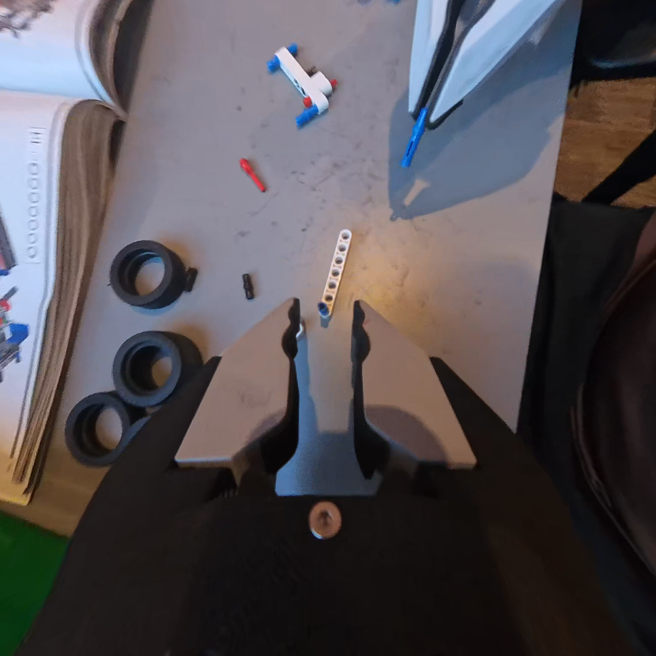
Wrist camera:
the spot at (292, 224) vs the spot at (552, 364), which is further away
spot at (552, 364)
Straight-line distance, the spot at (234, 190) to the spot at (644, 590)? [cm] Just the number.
42.0
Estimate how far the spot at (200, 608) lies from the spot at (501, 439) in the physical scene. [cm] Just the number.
6.9
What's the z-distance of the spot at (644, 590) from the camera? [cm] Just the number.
20.7
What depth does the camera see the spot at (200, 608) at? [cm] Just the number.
4.0
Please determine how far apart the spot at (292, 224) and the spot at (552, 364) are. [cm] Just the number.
24.0
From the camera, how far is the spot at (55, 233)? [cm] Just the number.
16.7
